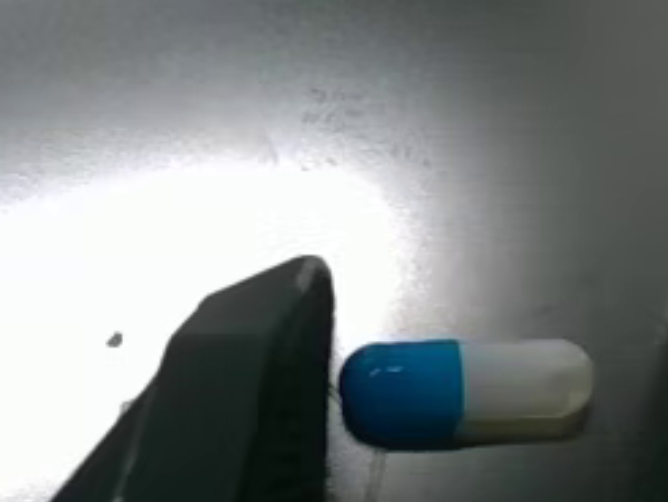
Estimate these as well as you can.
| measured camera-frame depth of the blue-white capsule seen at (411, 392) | 0.10 m |
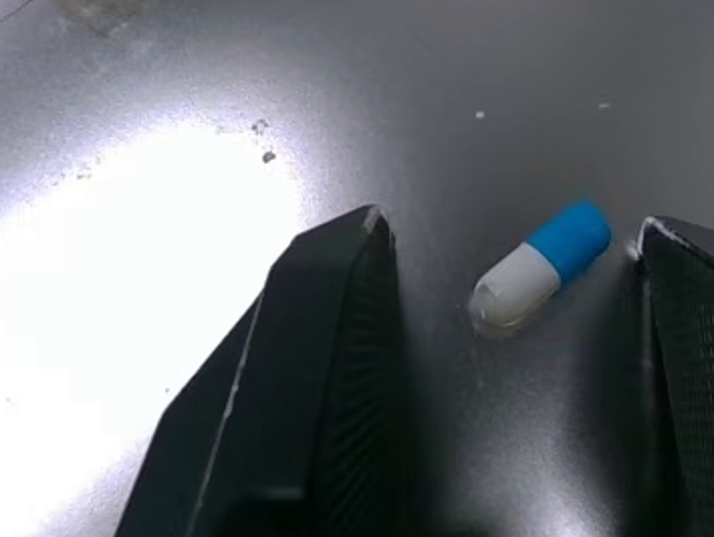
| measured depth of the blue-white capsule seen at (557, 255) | 0.10 m |
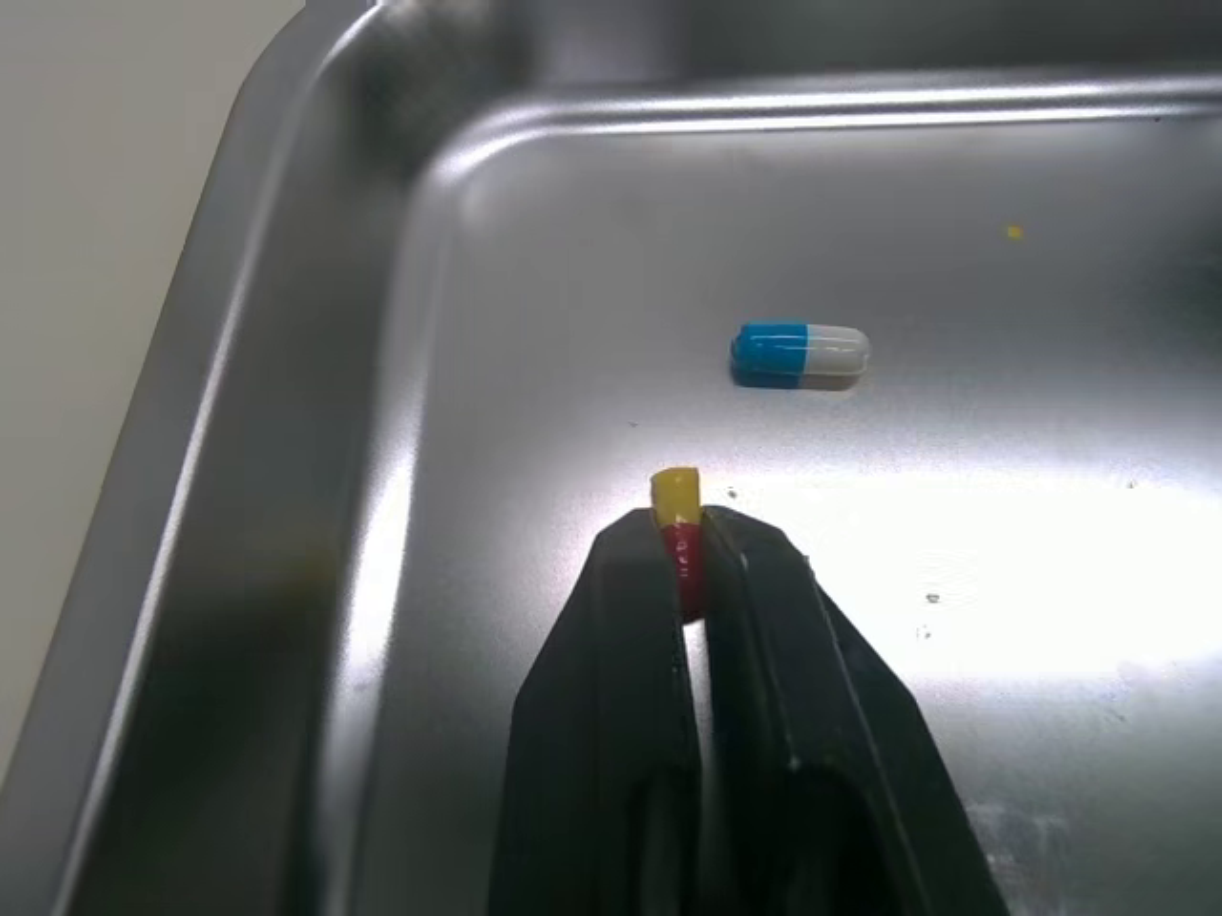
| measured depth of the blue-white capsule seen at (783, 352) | 0.11 m |
